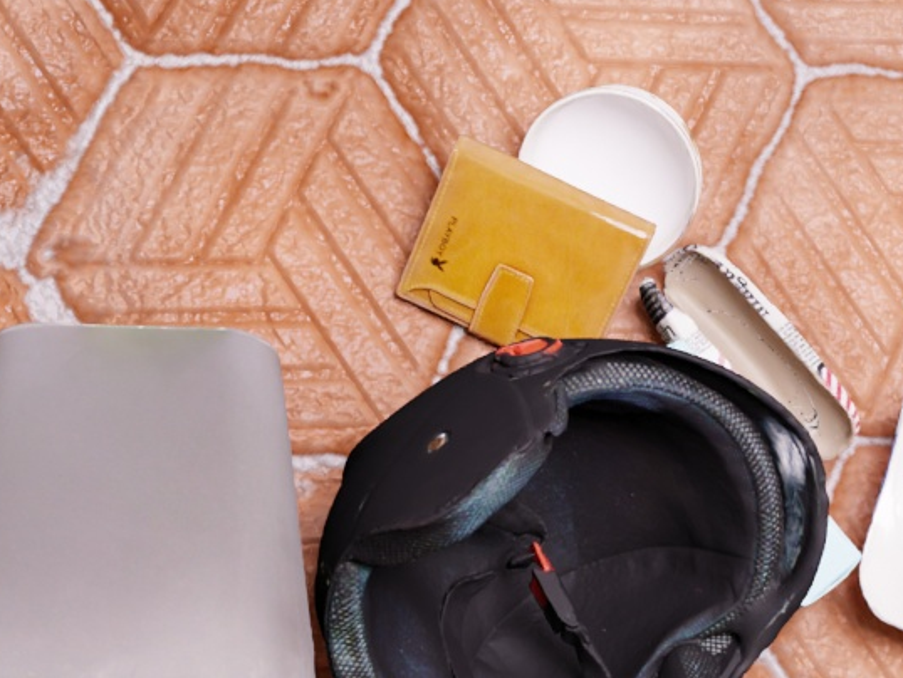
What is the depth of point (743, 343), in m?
0.92
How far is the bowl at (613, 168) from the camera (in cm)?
94.8
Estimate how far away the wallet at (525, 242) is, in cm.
93.8
